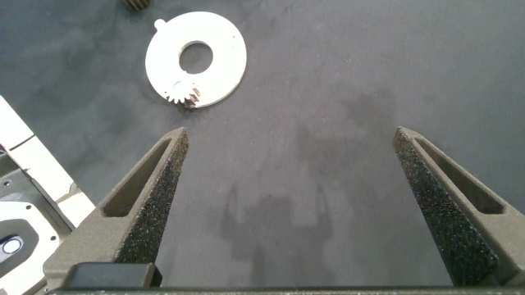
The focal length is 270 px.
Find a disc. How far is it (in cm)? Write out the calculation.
Pixel: (223, 63)
Opposite edges: (145, 59), (246, 59)
Apparent size = 246 - 145 = 101 px
Real size: about 13.8 cm
Depth = focal length * real size / apparent size = 270 * 13.8 / 101 = 36.9 cm
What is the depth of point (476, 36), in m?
0.351
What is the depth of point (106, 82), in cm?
37.1
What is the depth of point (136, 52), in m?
0.375
